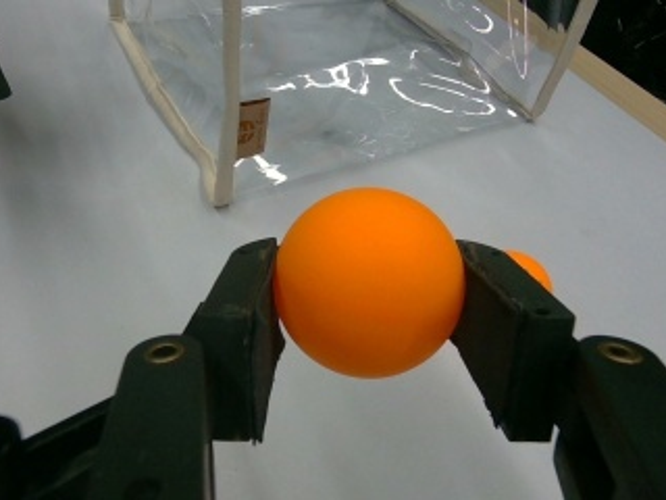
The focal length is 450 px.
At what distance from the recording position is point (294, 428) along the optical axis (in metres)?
0.18

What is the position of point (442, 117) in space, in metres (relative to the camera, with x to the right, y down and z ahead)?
(0.078, -0.094, 0.322)

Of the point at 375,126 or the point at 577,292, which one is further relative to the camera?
the point at 375,126

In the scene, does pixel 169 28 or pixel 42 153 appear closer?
pixel 42 153

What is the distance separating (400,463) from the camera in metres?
0.18

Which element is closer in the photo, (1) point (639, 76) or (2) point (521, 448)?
(2) point (521, 448)

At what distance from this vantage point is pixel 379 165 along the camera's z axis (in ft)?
0.92

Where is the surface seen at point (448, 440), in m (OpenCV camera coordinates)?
(0.048, 0.078, 0.186)

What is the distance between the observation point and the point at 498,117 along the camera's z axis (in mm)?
332

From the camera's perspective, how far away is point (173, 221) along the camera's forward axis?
23.2cm

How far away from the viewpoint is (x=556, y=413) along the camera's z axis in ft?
0.23

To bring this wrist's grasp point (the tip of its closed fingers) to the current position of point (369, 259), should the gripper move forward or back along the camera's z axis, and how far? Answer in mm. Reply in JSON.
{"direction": "back", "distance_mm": 41}

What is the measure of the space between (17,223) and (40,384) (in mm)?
86

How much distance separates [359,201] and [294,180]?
0.618 ft

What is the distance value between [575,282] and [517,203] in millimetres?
60

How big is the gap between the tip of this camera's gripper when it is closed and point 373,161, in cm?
18.3

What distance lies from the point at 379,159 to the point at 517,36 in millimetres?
228

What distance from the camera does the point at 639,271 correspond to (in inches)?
10.26

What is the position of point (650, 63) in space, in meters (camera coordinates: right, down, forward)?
(1.148, -0.674, 1.637)

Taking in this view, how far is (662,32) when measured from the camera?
1557 millimetres

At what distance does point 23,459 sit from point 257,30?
360 mm

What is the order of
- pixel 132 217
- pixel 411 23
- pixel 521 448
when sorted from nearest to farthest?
pixel 521 448, pixel 132 217, pixel 411 23

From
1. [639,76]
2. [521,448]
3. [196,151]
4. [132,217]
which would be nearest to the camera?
[521,448]

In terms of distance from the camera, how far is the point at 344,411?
18.7 cm

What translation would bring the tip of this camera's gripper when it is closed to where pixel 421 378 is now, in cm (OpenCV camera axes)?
(3.2, 4.8, 8.8)

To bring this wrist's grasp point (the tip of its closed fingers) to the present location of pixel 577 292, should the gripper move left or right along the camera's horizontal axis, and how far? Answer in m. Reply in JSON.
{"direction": "right", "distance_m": 0.124}
